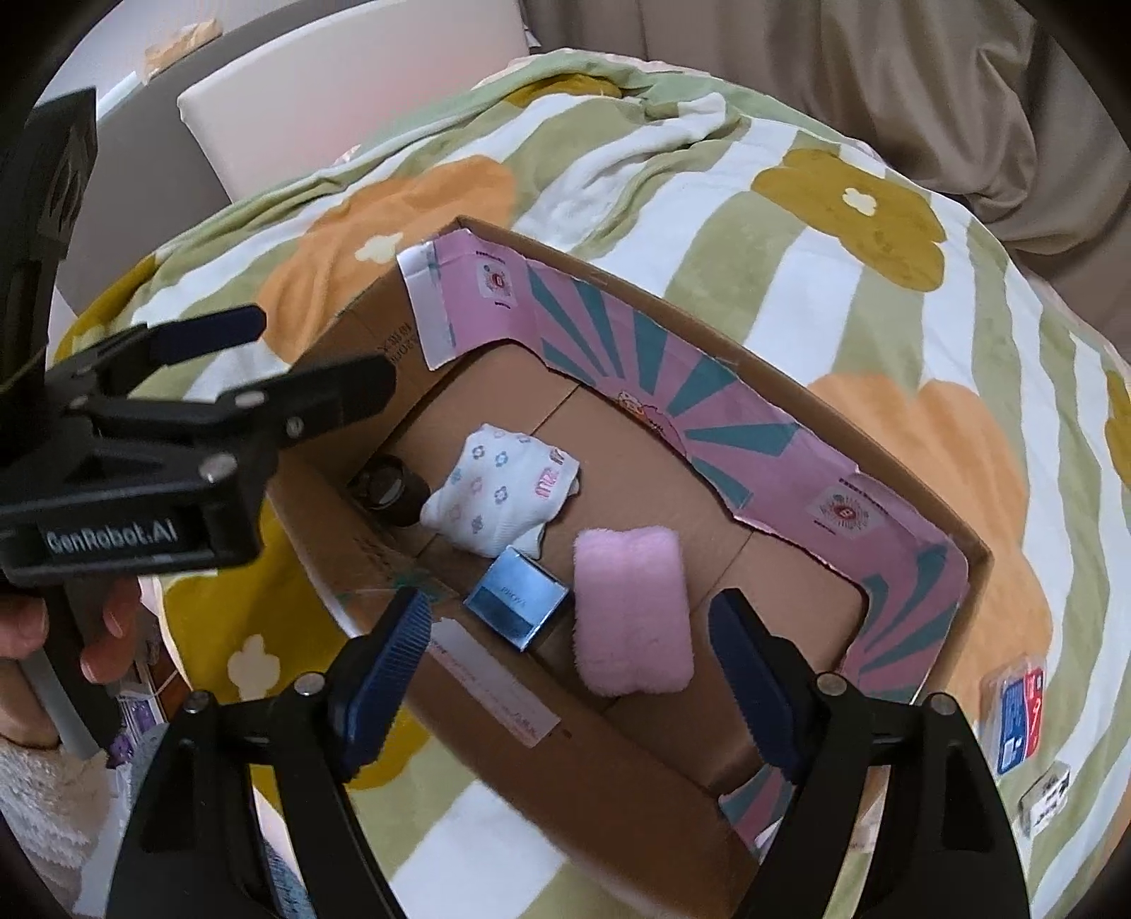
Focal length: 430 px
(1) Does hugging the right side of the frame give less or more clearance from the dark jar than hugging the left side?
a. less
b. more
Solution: b
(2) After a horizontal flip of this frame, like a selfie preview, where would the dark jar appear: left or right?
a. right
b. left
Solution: a
